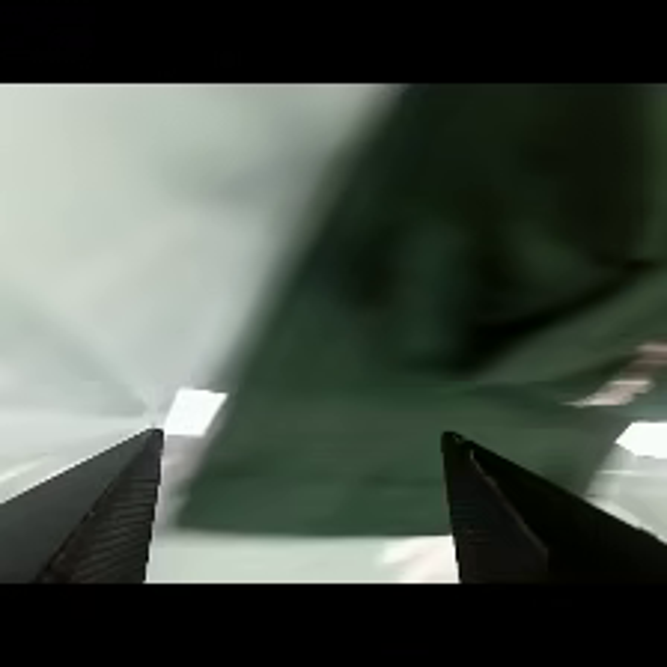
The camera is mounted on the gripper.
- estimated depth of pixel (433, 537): 27 cm
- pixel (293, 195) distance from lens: 17 cm
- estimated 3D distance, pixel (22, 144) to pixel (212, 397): 8 cm
